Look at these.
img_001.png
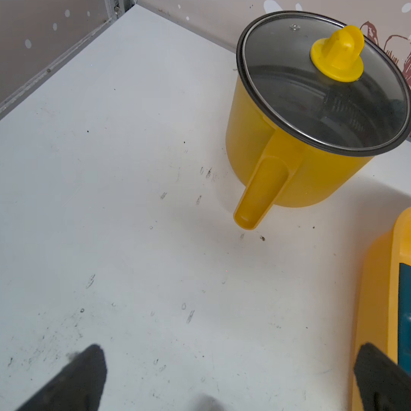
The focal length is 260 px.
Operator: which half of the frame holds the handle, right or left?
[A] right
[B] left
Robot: [A]
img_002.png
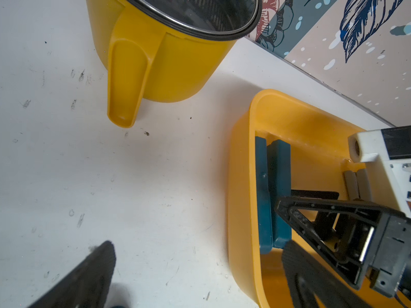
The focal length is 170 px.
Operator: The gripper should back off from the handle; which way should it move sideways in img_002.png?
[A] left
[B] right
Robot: [B]
